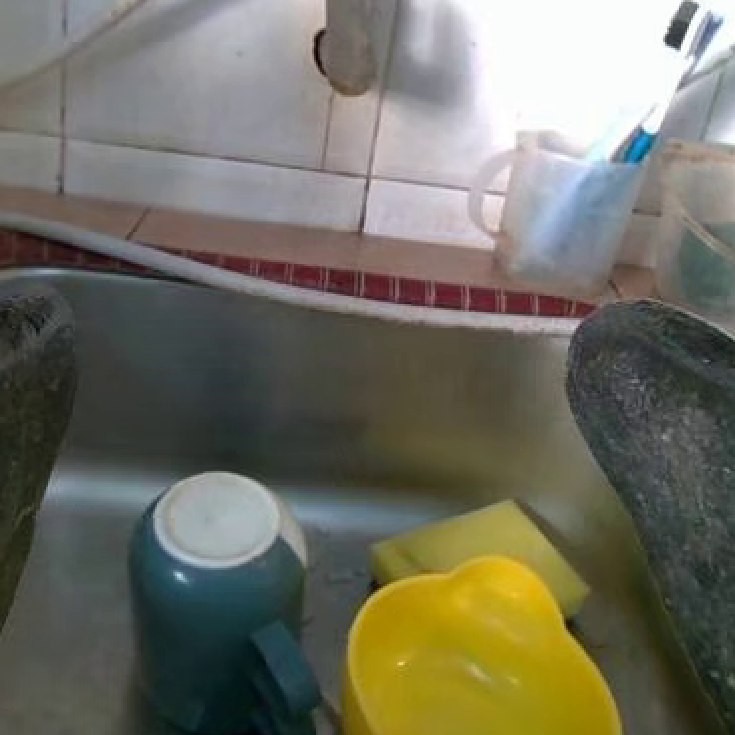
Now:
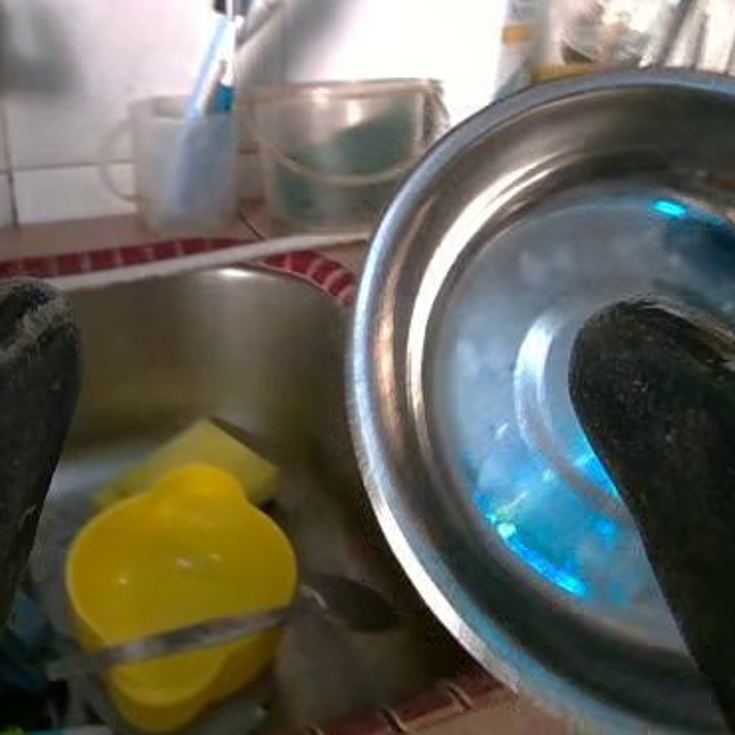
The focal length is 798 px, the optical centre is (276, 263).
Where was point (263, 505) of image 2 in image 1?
[571, 630]
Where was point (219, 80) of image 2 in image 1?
[641, 124]
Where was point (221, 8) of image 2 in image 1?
[675, 42]
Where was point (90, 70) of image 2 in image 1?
[482, 87]
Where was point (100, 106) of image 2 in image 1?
[486, 127]
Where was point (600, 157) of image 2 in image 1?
out of view
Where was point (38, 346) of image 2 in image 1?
on the gripper
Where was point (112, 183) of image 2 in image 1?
[479, 214]
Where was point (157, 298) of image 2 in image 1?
[500, 354]
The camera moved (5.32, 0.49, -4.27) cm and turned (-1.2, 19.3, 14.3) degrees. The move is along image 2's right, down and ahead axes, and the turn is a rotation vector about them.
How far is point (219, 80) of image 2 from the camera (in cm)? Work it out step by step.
In image 1: (641, 124)
Lens distortion: small
Corrected for the turn = (641, 124) rotated by (1.2, -19.3, -14.3) degrees = (310, 71)
Disparity in x = 310 - 219 = 91 px
Pixels from centre = 310 - 276 = 34 px
Depth = (focal length · move right - pixels from centre · move ahead) / disparity = (798 · 5.32 - 34 · (-4.27)) / 91 = (4245.36 - (-145.18)) / 91 = 4390.54 / 91 = 48.2 cm
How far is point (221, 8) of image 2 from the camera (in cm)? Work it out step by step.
In image 1: (675, 42)
Lens distortion: small
Corrected for the turn = (675, 42) rotated by (1.2, -19.3, -14.3) degrees = (321, -8)
Disparity in x = 321 - 221 = 100 px
Pixels from centre = 321 - 276 = 45 px
Depth = (focal length · move right - pixels from centre · move ahead) / disparity = (798 · 5.32 - 45 · (-4.27)) / 100 = (4245.36 - (-192.15)) / 100 = 4437.51 / 100 = 44.4 cm
